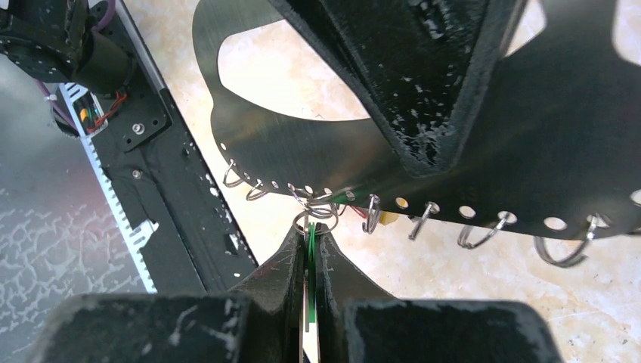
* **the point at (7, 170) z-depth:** 42.4 cm
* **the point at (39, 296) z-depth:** 39.2 cm
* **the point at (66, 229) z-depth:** 39.6 cm
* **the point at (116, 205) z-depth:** 38.6 cm
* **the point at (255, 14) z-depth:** 10.4 cm
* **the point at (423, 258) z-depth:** 31.8 cm
